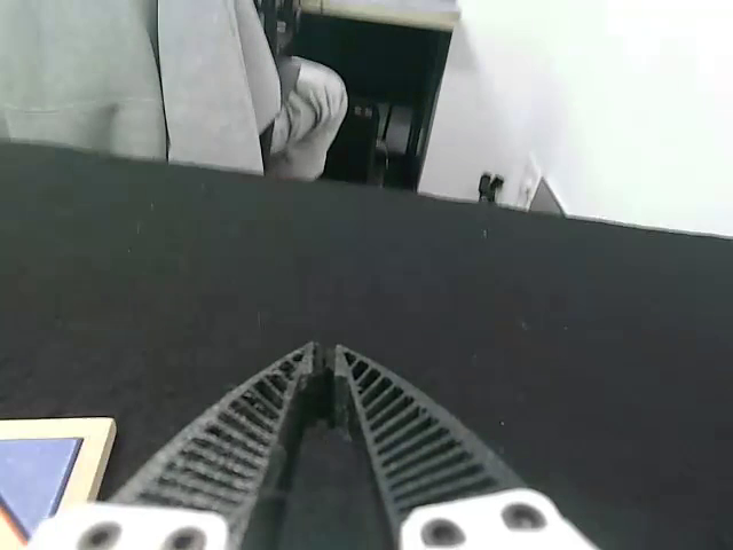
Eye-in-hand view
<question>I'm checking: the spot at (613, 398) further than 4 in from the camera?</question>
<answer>yes</answer>
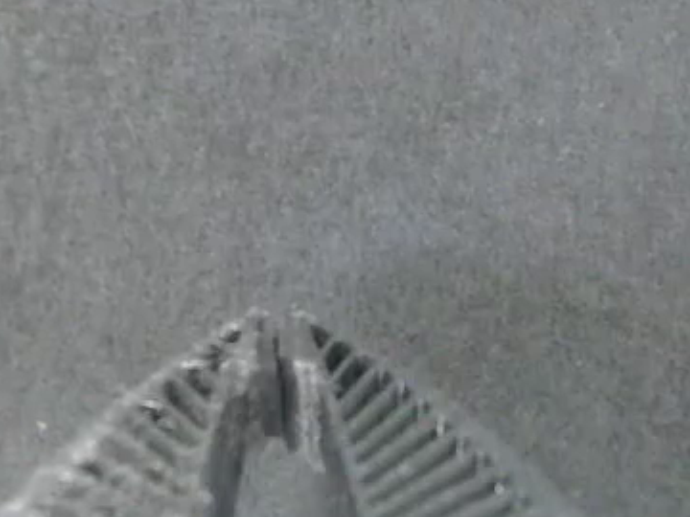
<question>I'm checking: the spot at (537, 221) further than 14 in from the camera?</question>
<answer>no</answer>
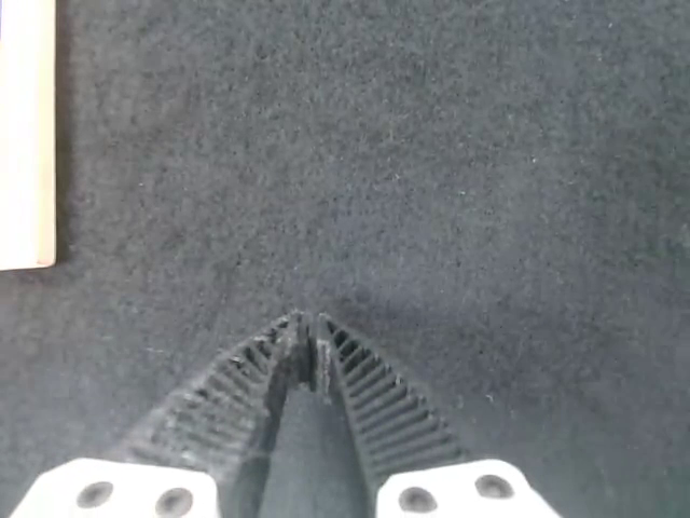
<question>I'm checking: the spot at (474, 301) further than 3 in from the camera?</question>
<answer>yes</answer>
